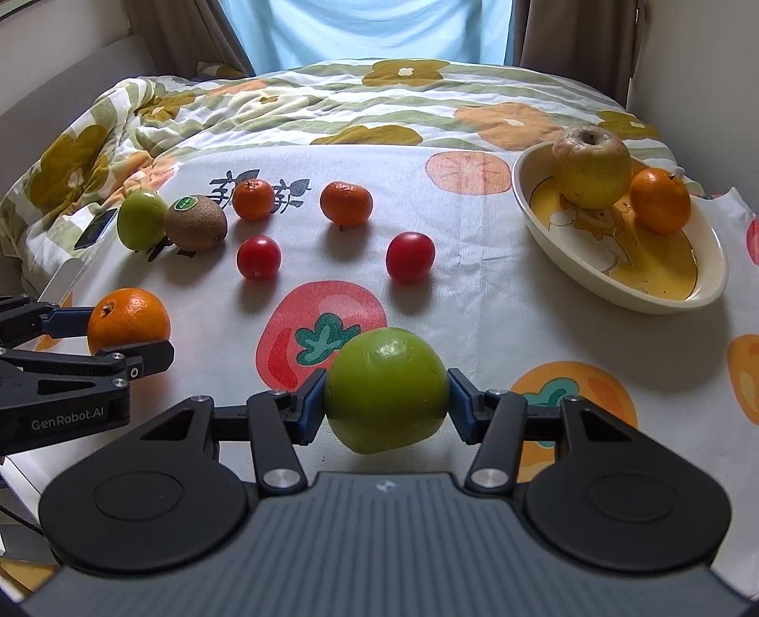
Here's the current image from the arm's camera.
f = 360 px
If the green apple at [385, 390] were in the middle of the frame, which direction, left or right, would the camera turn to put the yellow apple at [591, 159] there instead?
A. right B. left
A.
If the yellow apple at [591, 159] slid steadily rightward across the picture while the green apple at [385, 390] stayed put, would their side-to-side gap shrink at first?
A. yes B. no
B.
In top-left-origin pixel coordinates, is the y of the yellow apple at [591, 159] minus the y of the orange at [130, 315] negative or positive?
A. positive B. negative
B.
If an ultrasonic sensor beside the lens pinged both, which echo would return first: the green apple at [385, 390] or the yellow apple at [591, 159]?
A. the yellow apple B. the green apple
B.
